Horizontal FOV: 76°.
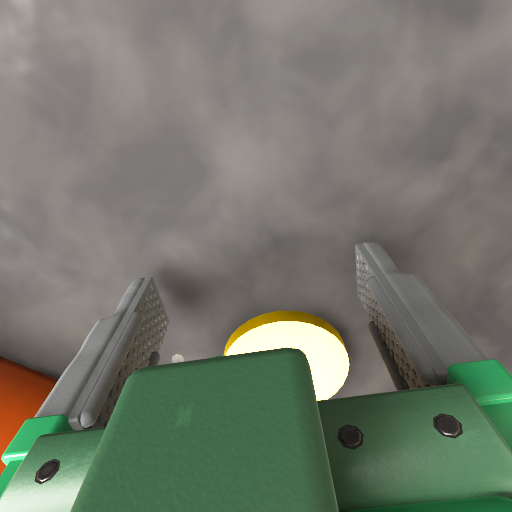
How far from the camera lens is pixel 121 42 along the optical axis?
0.401 ft

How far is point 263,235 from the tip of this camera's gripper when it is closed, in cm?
2.4

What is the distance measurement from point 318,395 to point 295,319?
0.061m

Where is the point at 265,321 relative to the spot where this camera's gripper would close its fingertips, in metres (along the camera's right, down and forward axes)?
(0.005, 0.021, 0.018)

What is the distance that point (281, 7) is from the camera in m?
0.117

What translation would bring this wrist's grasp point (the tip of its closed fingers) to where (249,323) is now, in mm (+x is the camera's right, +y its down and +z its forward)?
(-4, 24, 24)

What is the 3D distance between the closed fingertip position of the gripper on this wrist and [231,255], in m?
0.020

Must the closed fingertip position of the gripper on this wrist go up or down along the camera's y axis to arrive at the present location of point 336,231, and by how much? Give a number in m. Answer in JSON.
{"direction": "up", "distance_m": 0.026}

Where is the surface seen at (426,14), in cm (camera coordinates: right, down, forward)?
(6.2, -8.8, 11.9)

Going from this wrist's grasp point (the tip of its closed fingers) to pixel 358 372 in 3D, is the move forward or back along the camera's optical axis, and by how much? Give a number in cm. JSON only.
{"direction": "forward", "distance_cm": 4.7}

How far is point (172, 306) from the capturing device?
17.9 cm

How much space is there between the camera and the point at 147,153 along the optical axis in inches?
5.55

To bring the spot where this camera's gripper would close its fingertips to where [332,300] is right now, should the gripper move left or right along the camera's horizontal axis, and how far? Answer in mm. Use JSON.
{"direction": "right", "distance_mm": 42}

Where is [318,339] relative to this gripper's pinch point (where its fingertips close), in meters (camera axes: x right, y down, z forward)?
(0.034, 0.032, 0.022)

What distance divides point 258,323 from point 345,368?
6.0cm

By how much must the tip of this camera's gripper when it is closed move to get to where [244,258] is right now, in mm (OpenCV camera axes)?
(-6, -13, 8)

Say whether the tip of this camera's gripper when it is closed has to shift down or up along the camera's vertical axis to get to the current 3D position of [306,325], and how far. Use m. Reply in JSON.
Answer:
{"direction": "down", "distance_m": 0.023}

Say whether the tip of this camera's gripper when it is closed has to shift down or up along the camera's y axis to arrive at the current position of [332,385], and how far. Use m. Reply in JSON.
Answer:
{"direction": "down", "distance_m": 0.064}

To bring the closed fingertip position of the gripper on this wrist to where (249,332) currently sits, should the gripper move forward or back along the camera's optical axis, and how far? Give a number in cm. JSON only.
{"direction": "forward", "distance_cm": 1.9}

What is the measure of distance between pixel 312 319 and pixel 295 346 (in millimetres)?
18
